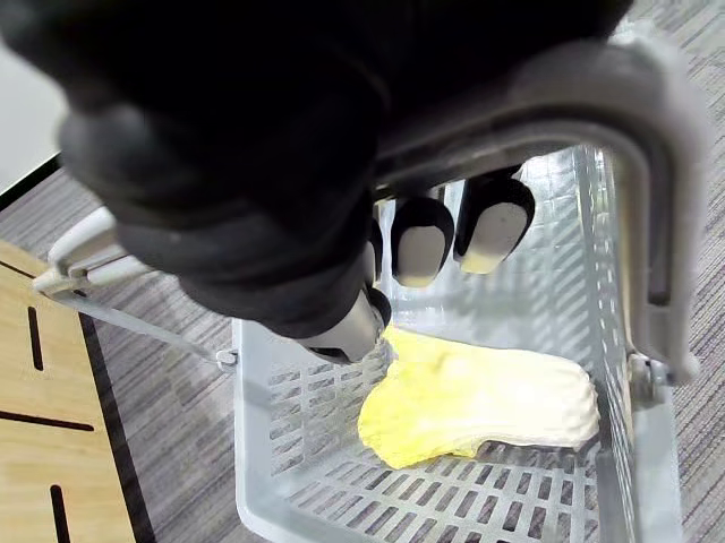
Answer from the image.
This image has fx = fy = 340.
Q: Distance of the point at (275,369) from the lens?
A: Roughly 29.4 cm.
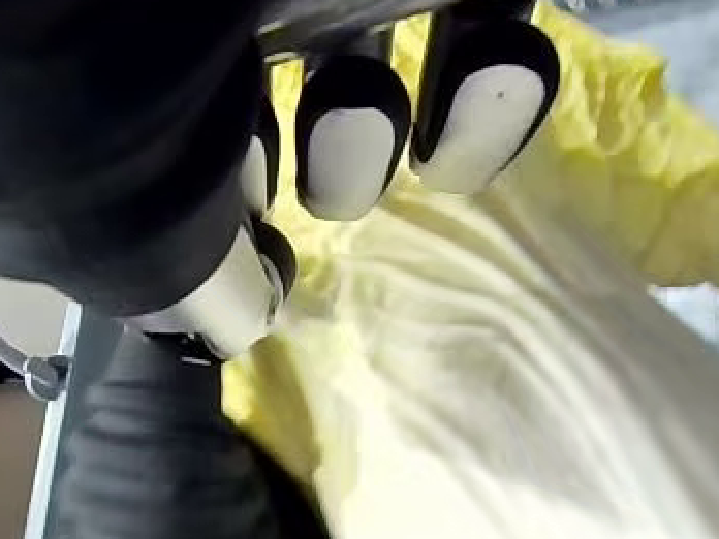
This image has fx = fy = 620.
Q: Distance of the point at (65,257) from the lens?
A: Roughly 6.7 cm.
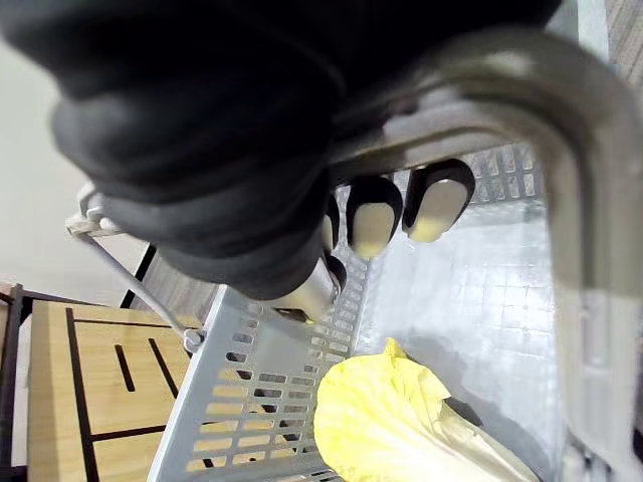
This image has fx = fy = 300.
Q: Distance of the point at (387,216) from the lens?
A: Roughly 9.7 cm.
